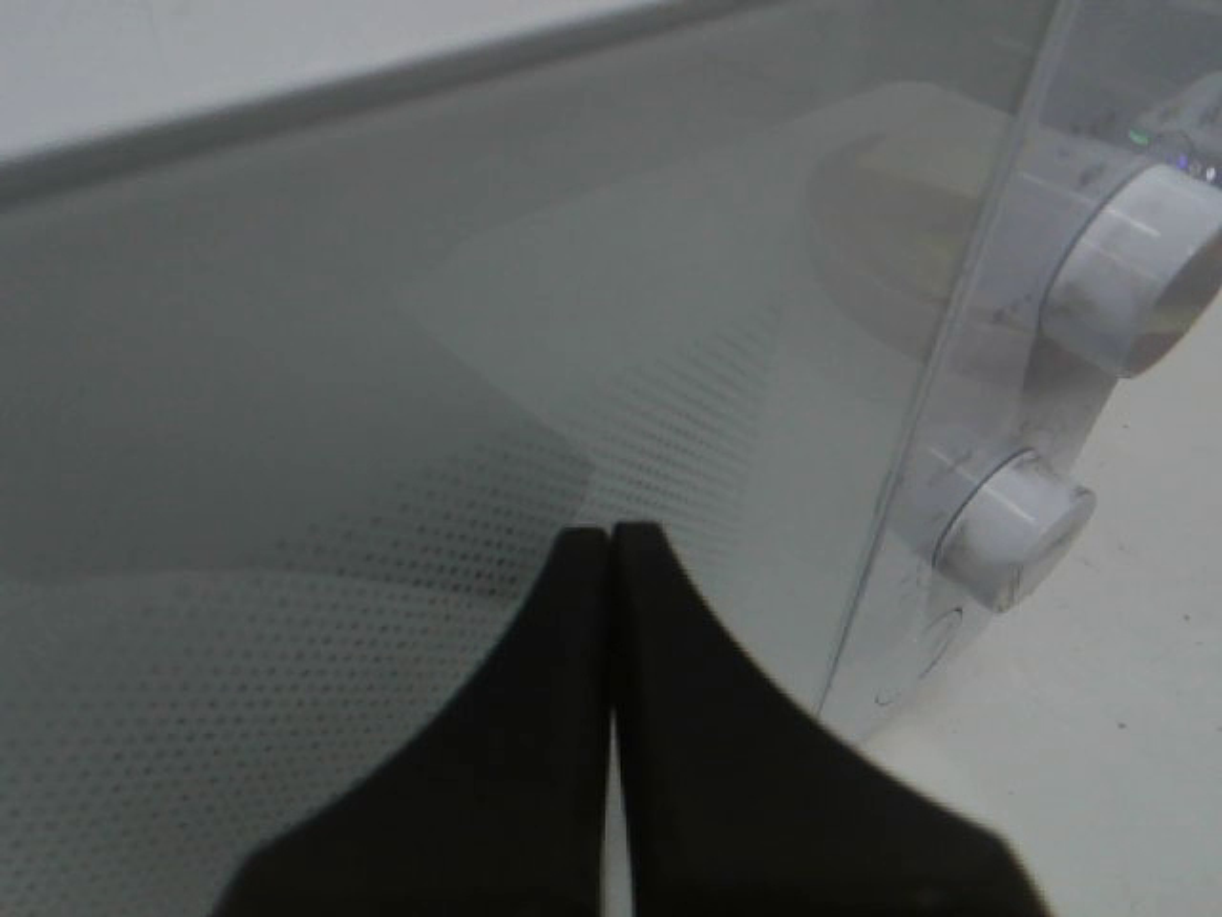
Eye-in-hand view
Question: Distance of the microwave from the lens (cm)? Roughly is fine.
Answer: 13 centimetres.

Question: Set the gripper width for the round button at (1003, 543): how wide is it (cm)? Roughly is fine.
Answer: 3 centimetres.

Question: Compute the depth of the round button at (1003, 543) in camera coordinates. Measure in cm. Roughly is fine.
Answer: 21 centimetres.

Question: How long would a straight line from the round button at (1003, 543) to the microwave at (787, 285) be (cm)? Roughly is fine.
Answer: 11 centimetres.

